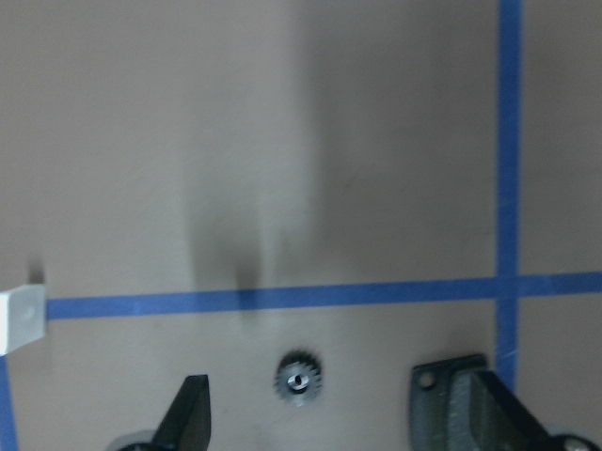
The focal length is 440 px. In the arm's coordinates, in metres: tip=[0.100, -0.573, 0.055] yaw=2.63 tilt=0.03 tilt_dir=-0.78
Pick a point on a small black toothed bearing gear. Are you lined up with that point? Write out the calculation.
Small black toothed bearing gear: pixel (299, 368)
Going straight down, the gripper lands at: (332, 338)
Offset right in the picture ≈ -0.015 m
Offset up in the picture ≈ -0.016 m
Picture right, in the arm's axes = (cos(yaw), sin(yaw)) = (cos(2.63), sin(2.63)) = (-0.872, 0.490)
Picture up, in the arm's axes = (-sin(yaw), cos(yaw)) = (-0.490, -0.872)
Move = offset right · picture right + offset up · picture up = -0.015 · (-0.872, 0.490) + (-0.016) · (-0.490, -0.872) = (0.021, 0.007) m
Goal = tip + move = (0.100, -0.573) + (0.021, 0.007) = (0.121, -0.566) m
Distance to move = √(0.021² + 0.007²) = 0.022 m
Lined up (within 0.02 m)? 0.022 ≥ 0.02, so no
